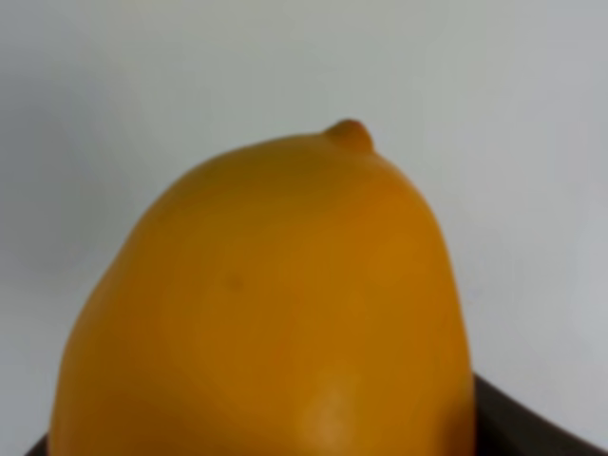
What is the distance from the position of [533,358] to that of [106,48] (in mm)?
292

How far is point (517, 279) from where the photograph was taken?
1.001ft

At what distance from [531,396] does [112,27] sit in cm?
30.8

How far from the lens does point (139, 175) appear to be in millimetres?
336

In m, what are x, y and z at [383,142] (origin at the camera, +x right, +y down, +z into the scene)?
(0.043, -0.044, 0.313)

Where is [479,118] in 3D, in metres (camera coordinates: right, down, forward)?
(0.092, -0.056, 0.305)

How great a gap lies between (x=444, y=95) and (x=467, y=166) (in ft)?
0.130

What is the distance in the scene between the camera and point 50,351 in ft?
1.144

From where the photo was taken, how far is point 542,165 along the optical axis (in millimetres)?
301

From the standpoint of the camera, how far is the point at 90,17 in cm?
33.6

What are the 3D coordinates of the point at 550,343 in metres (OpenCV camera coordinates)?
(0.129, 0.062, 0.305)

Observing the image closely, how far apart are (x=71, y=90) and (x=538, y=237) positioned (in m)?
0.273

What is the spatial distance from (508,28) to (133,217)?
0.229m

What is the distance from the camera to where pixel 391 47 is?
1.018 ft

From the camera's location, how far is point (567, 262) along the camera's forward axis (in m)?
0.301

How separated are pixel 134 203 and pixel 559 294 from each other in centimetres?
23.8

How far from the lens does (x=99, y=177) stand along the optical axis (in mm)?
340

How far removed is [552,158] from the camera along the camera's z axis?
0.300 metres
